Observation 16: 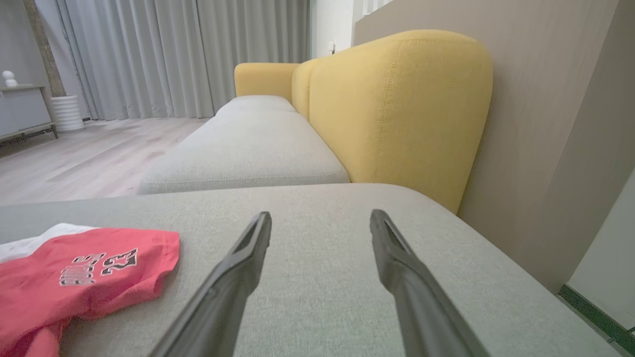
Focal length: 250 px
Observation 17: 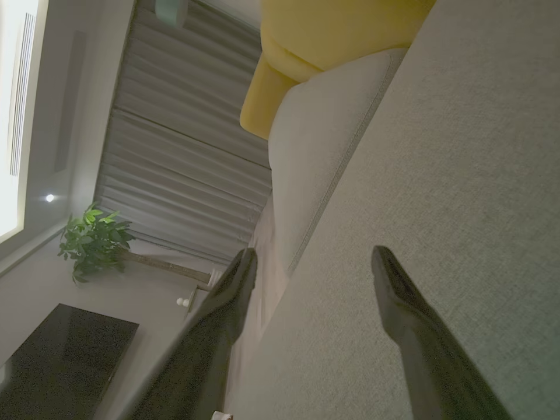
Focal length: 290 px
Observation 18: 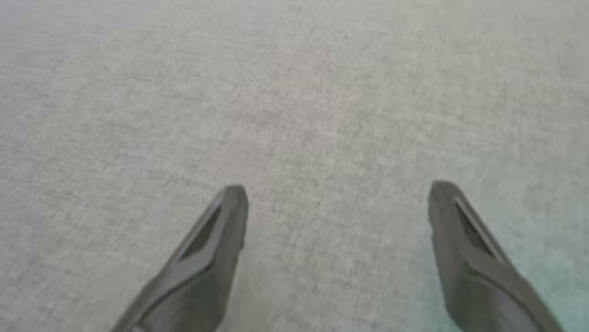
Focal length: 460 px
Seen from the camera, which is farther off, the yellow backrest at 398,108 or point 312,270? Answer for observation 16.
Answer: The yellow backrest at 398,108
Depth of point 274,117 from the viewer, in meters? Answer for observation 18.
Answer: 0.150 m
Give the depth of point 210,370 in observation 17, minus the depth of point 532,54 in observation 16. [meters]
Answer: -0.469 m
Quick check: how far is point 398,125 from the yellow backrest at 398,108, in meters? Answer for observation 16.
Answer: 0.038 m
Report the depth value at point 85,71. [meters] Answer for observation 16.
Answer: 3.105 m
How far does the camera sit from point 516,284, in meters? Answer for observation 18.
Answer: 0.074 m
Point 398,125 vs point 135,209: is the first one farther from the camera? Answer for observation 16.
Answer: Yes
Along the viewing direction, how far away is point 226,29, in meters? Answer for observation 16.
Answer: 3.306 m
